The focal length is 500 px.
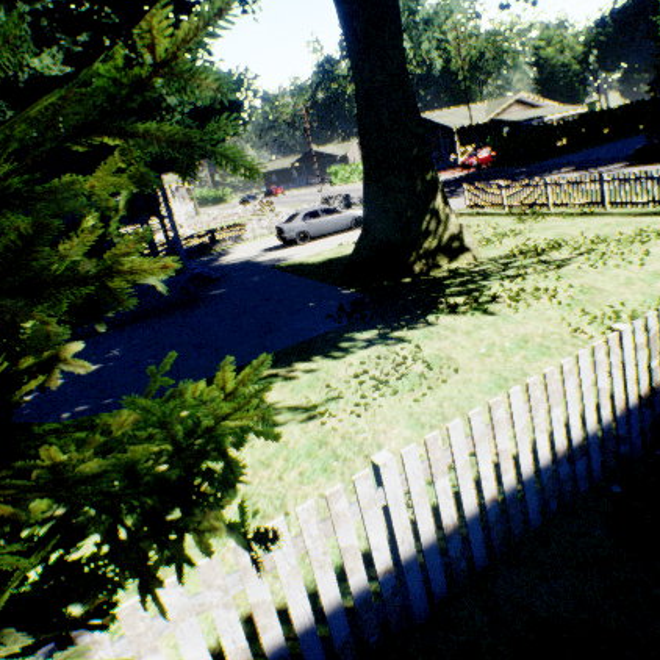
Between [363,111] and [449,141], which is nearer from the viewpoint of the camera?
[363,111]

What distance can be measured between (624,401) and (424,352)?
14.2 feet

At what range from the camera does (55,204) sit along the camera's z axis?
8.16ft

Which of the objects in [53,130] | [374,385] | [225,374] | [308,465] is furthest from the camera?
[374,385]

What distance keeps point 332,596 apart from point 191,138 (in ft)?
10.6

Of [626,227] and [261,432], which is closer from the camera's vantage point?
[261,432]

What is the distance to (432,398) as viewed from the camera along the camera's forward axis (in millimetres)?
7567

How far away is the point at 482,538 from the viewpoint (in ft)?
14.5

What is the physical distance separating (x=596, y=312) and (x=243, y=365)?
711 centimetres

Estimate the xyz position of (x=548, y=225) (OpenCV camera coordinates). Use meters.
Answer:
(7.63, -3.63, 16.50)

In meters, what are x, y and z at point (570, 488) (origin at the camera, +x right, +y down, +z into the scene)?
(2.33, 1.51, 4.84)

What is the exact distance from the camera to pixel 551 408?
14.8ft

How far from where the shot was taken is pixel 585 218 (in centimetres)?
1632

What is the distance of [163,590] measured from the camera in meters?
3.27

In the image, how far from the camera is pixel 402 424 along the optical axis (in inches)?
279

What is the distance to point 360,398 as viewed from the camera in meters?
8.11

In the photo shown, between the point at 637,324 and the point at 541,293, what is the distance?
19.5 ft

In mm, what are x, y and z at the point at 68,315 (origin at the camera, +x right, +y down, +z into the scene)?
(-2226, -156, 4546)

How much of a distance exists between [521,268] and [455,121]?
1801 inches

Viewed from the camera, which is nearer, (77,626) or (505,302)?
(77,626)

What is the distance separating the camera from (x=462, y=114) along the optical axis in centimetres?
5394

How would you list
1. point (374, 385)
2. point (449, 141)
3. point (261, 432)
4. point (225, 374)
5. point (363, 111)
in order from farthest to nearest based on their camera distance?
point (449, 141), point (363, 111), point (374, 385), point (261, 432), point (225, 374)

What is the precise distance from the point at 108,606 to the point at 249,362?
8133mm
